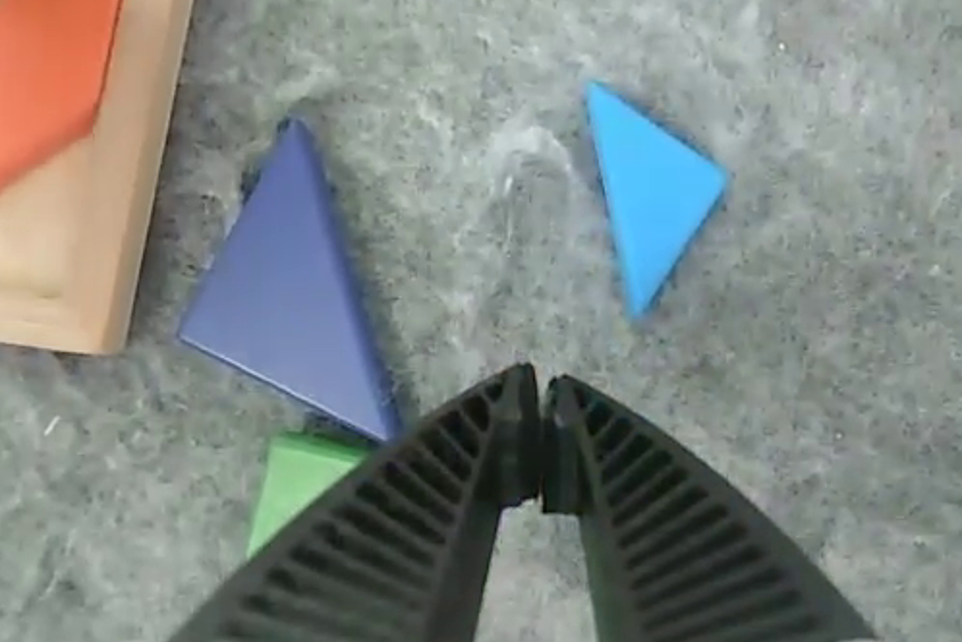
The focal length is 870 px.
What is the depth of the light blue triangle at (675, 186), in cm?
17.8
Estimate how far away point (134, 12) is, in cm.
17.1
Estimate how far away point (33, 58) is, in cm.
16.8
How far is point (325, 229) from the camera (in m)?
0.17
